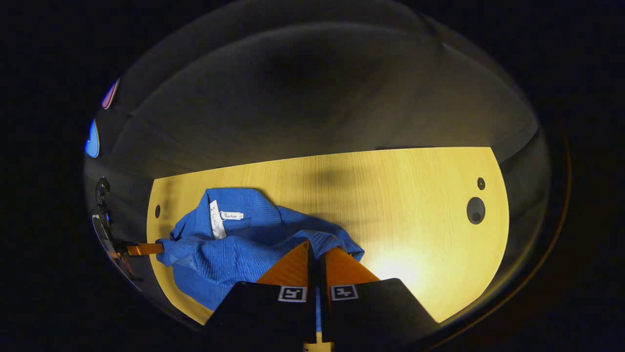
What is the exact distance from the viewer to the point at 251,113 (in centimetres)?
16.1

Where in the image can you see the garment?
(234, 254)

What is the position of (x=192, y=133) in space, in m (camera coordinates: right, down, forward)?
(-0.185, -0.081, 0.175)

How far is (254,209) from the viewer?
0.796 ft

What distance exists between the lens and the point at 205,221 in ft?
0.837

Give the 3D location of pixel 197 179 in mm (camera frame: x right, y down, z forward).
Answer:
(-299, -1, 320)

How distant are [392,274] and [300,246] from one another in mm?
161

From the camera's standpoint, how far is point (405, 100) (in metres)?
0.138

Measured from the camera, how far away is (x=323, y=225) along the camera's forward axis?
214mm

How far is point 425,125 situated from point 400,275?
0.260 metres

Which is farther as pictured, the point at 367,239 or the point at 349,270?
the point at 367,239

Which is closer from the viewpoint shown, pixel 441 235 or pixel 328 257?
pixel 328 257

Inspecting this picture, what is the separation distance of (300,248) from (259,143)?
185 mm

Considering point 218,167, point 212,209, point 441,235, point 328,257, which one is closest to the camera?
point 328,257

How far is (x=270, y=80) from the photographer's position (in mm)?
115

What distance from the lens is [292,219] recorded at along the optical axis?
22.7 cm

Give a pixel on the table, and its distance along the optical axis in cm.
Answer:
(414,205), 20.4 cm

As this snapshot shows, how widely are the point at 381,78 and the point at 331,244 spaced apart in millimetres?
185

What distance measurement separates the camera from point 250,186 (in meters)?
0.277
